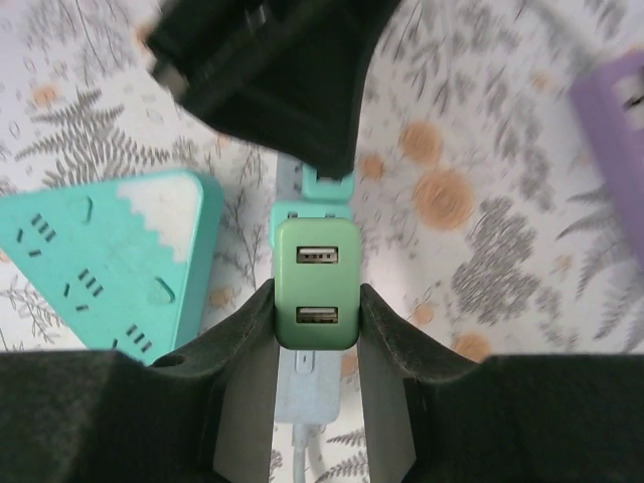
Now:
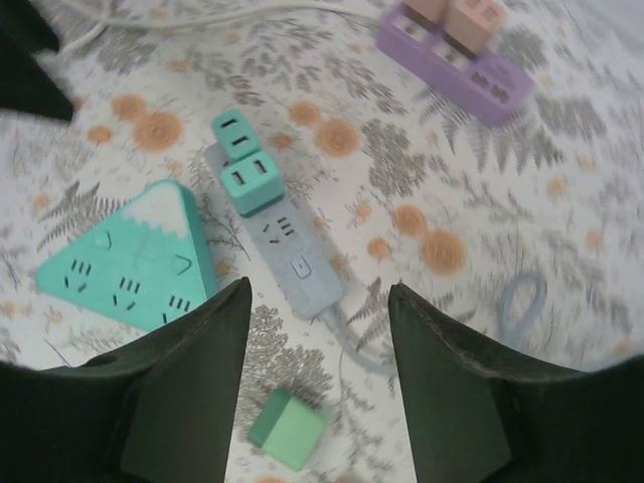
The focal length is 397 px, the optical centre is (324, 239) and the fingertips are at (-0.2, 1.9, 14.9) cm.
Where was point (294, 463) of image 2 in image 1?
out of view
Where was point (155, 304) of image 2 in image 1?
[110, 323]
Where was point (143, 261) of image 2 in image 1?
[118, 263]
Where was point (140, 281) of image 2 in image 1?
[104, 285]
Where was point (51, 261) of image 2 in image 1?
[11, 198]
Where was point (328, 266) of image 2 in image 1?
[337, 371]
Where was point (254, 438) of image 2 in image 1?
out of view
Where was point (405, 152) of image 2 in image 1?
[518, 264]
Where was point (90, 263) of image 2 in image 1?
[55, 229]
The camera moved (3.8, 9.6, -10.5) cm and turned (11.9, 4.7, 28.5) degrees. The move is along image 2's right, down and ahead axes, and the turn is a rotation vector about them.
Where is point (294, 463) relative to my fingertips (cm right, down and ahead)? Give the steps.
In image 1: out of view, so can't triangulate
Depth ≈ 27.5 cm
Right of the camera = (x - centre x) * depth / focal length = (294 - 324) * 27.5 / 397 = -2.1 cm
Down from the camera = (y - centre y) * depth / focal length = (463 - 239) * 27.5 / 397 = 15.5 cm
From the fingertips = (right, down, depth) - fingertips = (-2.1, 15.5, 27.5) - (-0.2, 1.9, 14.9) = (-1.9, 13.6, 12.6) cm
Between the fingers? no
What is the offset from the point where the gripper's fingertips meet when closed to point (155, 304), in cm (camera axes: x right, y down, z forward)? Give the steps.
In image 1: (110, 323)
Lens distortion: small
With the camera's turn undone = (110, 323) rotated by (-11.9, -4.7, -28.5) degrees = (142, 536)
Shift in y = 536 - 304 = 232 px
Pixels from centre = 536 - 239 = 297 px
Depth = (focal length * move down - pixels from centre * move ahead) / shift = (397 * 9.6 - 297 * (-10.5)) / 232 = (3811.2 - (-3118.5)) / 232 = 6929.7 / 232 = 29.9 cm
Right of the camera = (x - centre x) * depth / focal length = (155 - 324) * 29.9 / 397 = -12.7 cm
Down from the camera = (y - centre y) * depth / focal length = (304 - 239) * 29.9 / 397 = 4.9 cm
From the fingertips = (right, down, depth) - fingertips = (-12.7, 4.9, 29.9) - (-0.2, 1.9, 14.9) = (-12.5, 3.0, 15.0) cm
Between the fingers? no
